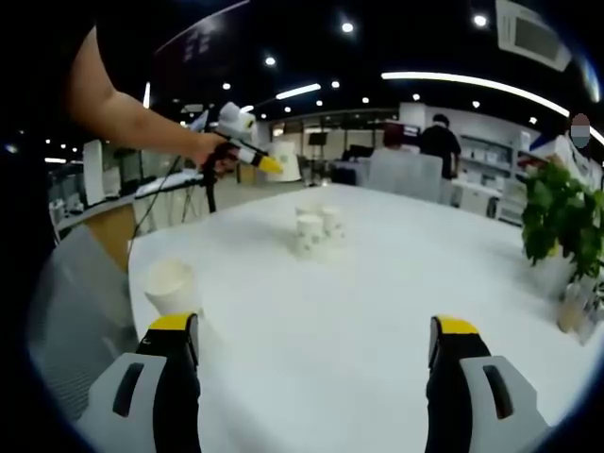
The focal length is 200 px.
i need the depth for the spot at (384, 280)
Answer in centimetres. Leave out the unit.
34.0

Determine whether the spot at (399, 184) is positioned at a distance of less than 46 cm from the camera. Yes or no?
No

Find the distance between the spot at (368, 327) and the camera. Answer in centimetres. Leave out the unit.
24.2

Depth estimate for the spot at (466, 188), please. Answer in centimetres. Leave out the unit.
202.0

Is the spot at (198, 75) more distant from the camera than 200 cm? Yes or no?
Yes

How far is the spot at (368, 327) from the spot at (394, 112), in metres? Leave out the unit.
5.814

